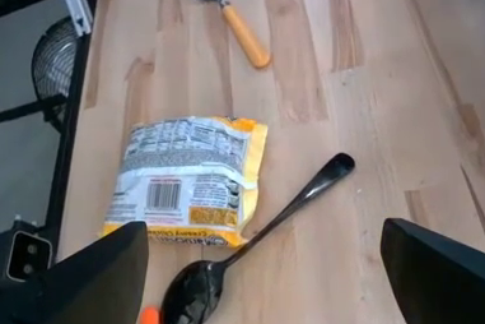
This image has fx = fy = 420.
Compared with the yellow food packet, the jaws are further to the right in the image.
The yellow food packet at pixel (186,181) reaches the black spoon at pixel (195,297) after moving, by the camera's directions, 8 mm to the right, 89 mm down and 15 mm back.
